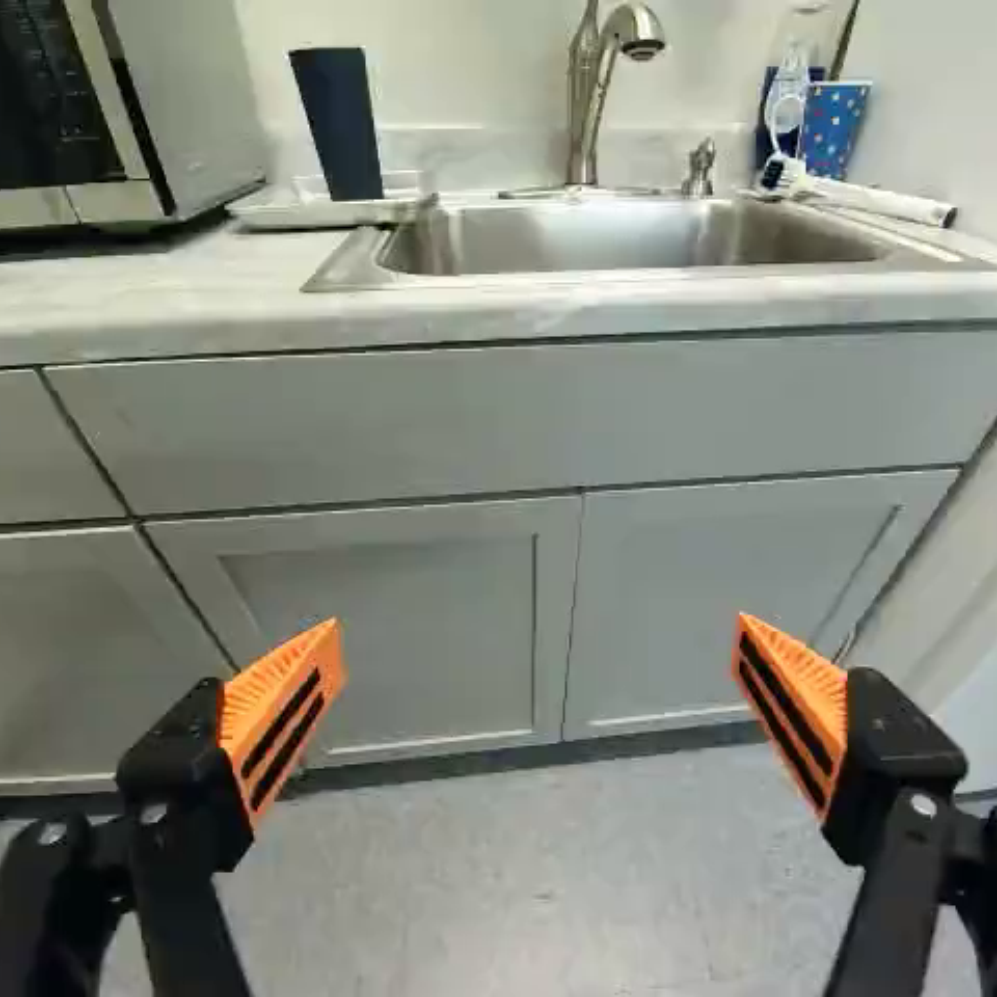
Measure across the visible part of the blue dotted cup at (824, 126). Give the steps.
Actual size: about 8.6 cm
Edges: (804, 123), (859, 132)
Size in pixels = sqrt((859 - 804)^2 + (132 - 123)^2) = 56 px
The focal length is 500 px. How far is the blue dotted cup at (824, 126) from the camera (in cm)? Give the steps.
Depth = focal length * actual size / size in pixels = 500 * 8.6 / 56 = 76.8 cm
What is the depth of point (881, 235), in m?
0.551
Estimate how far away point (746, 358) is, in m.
0.456
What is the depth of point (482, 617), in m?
0.671
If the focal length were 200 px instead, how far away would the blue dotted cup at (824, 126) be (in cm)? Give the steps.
Depth = focal length * actual size / size in pixels = 200 * 8.6 / 56 = 30.7 cm
